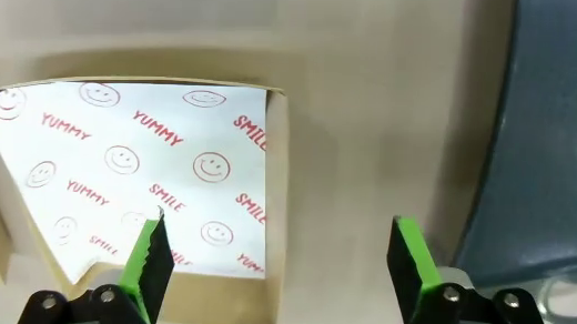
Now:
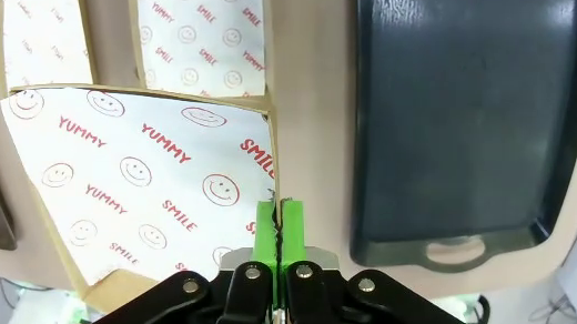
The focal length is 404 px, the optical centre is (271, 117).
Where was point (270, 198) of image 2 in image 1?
moved
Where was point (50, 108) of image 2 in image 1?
moved
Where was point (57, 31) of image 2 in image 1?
out of view
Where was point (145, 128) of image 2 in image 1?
moved
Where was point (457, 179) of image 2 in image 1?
out of view
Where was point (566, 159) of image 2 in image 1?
out of view
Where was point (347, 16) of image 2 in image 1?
out of view
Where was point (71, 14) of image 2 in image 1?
out of view
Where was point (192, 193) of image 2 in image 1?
moved
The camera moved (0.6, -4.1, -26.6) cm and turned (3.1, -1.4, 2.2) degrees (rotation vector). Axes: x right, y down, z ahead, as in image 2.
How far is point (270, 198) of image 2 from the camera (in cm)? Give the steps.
Same point in image 1: it moved, so can't triangulate
Depth by eye ≈ 16.6 cm
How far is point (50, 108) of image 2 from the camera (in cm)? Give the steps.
Same point in image 1: it moved, so can't triangulate
Depth by eye ≈ 16.0 cm
